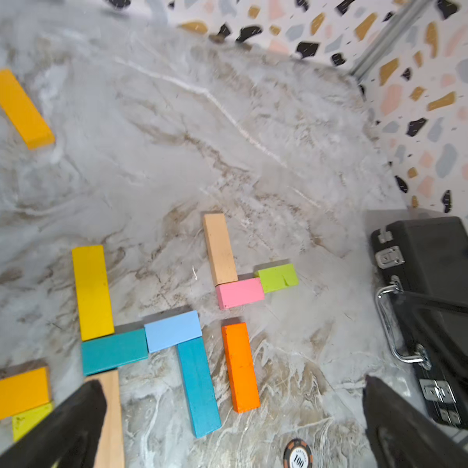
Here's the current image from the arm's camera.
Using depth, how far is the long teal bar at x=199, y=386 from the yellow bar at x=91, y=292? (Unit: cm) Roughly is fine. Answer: Somewhere around 15 centimeters.
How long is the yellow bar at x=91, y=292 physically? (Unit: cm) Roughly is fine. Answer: It's about 9 centimeters long.
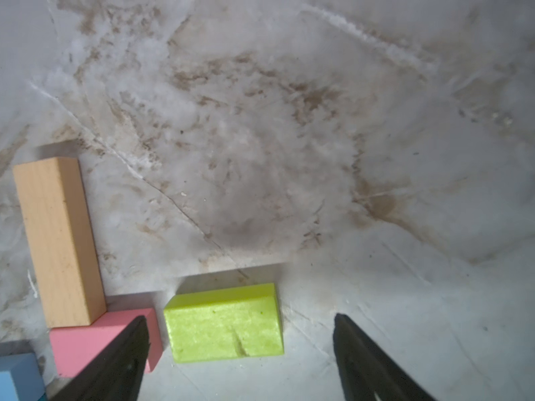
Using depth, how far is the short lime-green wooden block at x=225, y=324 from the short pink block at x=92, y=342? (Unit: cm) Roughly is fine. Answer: Somewhere around 8 centimeters.
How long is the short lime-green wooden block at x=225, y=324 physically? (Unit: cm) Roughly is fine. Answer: It's about 6 centimeters long.
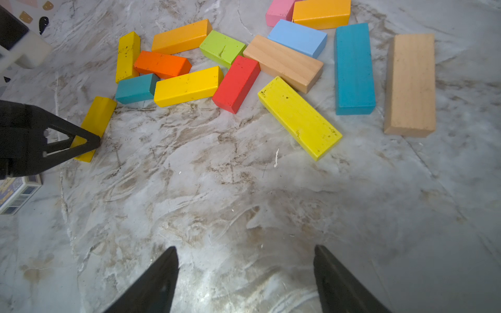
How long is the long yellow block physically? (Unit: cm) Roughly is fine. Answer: It's about 9 centimeters long.
